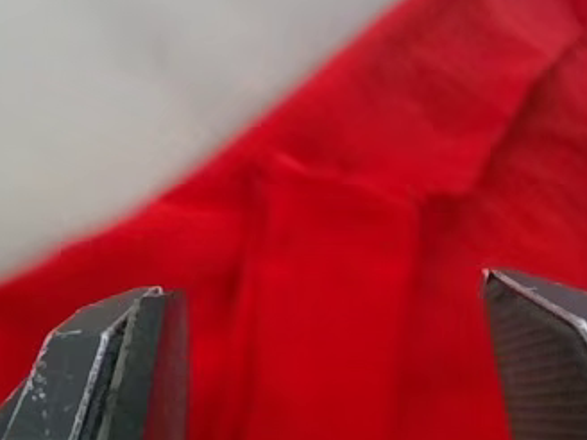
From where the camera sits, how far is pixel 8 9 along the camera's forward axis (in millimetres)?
179

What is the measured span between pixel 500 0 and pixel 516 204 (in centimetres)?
13.2

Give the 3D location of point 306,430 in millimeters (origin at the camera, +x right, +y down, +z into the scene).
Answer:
(3, 42, 141)

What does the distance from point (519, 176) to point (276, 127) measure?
103mm

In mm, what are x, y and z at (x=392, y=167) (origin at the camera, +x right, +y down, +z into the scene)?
(29, -15, 213)

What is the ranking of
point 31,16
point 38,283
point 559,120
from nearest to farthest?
point 38,283 → point 31,16 → point 559,120

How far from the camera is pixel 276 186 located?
0.181m

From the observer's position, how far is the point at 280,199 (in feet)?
0.586

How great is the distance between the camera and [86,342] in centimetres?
7.0

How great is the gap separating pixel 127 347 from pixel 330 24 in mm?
204

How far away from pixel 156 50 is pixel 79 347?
0.142m

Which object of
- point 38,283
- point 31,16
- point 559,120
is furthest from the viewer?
point 559,120

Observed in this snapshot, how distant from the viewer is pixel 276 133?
0.195 metres

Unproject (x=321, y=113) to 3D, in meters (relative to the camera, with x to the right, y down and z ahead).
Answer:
(0.008, -0.031, 0.210)

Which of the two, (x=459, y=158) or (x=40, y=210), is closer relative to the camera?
(x=40, y=210)

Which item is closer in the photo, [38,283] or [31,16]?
[38,283]

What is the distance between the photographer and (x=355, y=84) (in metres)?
0.228

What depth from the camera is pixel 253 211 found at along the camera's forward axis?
0.175m

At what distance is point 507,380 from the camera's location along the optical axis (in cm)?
9.0

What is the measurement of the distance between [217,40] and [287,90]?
26 millimetres

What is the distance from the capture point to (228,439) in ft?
0.435

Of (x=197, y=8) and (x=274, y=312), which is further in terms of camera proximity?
(x=197, y=8)

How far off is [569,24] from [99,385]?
0.360m
